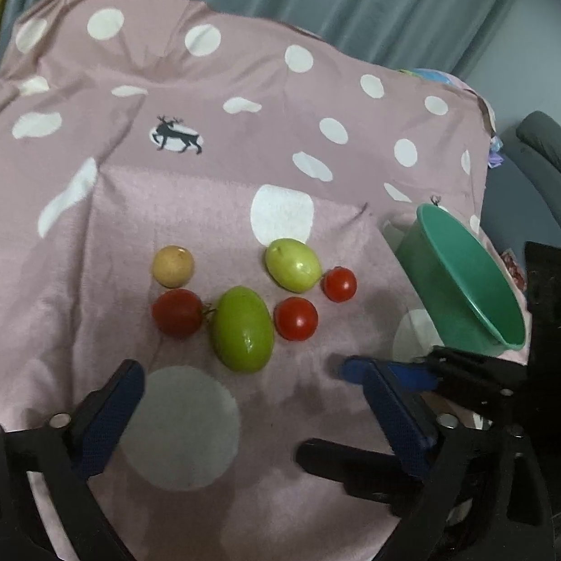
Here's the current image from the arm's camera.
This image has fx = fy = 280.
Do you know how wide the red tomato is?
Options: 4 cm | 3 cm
3 cm
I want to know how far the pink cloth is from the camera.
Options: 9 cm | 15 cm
15 cm
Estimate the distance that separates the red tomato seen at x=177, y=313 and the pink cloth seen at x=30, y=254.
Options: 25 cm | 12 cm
12 cm
